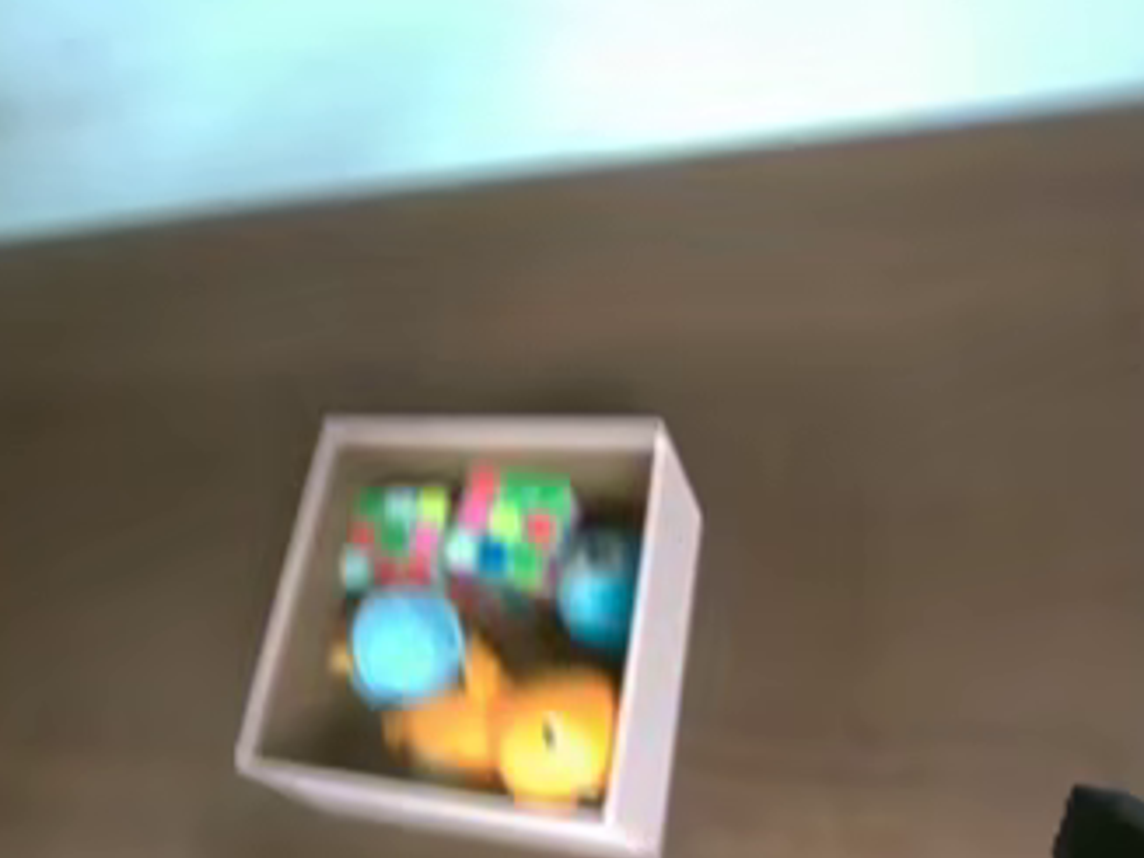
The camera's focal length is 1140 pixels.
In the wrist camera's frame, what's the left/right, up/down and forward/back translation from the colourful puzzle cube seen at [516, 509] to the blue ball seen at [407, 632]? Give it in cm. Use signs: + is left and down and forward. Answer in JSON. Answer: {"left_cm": 5.6, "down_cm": 5.8, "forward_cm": -4.5}
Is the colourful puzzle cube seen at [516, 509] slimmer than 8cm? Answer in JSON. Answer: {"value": true}
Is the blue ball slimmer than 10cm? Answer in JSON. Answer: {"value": true}
